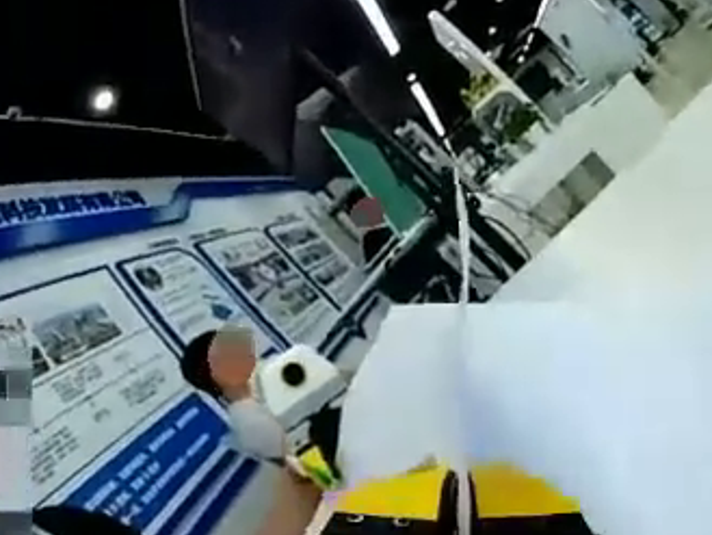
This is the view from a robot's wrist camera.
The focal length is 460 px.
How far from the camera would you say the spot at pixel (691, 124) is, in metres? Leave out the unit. 0.42
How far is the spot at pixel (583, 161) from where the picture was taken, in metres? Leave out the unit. 1.78
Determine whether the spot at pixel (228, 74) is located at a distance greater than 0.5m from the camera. Yes.
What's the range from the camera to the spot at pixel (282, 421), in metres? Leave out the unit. 0.40
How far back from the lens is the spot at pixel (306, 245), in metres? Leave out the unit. 4.34
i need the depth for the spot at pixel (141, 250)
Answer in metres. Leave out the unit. 2.45
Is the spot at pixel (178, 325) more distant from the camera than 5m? No.
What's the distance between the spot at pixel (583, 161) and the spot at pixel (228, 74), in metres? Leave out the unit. 1.53
